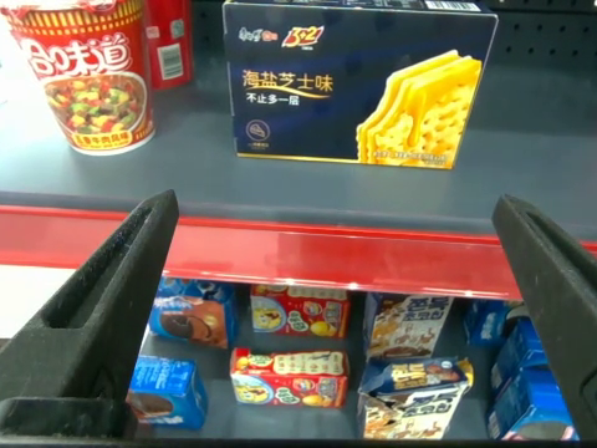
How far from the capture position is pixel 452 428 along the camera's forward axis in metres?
0.523

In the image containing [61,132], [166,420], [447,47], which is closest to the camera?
[447,47]

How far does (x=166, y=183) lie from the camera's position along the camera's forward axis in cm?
26.2

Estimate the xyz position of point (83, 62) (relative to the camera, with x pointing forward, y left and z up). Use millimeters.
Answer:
(248, 130, 98)

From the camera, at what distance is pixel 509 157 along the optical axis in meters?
0.292

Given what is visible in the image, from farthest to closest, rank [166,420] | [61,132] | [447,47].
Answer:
[166,420] → [61,132] → [447,47]

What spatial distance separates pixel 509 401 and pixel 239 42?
0.496 metres

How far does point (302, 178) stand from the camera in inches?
10.50

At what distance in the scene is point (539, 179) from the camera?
0.271 metres

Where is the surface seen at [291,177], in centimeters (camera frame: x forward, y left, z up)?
(26.7, 0.4, 3.0)

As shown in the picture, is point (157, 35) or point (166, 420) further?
point (166, 420)

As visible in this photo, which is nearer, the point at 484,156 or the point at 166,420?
the point at 484,156

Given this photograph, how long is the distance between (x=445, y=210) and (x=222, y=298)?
0.393 m

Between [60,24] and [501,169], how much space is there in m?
0.289

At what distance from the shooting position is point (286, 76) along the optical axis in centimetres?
25.1

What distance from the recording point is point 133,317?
0.094m

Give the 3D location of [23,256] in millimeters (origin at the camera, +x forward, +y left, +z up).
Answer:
(267, 181, -22)

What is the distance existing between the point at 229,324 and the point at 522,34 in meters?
0.500

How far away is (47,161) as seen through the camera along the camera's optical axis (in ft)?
0.923

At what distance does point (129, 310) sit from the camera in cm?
9.1

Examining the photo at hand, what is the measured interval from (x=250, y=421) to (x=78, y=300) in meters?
0.504

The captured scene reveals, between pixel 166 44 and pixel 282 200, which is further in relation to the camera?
pixel 166 44

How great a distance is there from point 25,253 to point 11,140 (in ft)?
0.313
